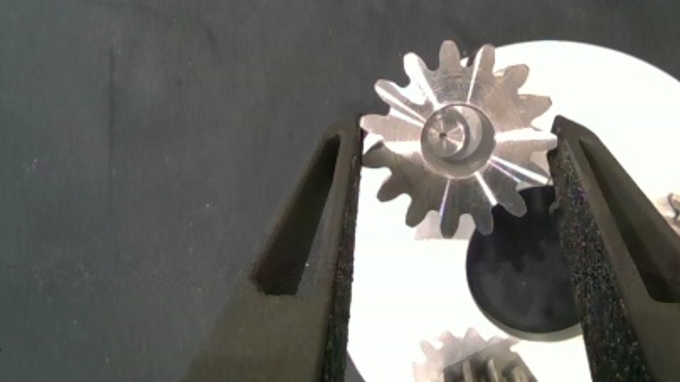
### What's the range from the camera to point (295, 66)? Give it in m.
~0.173 metres

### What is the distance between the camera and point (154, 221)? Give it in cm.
~18.7 centimetres

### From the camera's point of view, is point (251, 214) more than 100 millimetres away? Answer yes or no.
yes

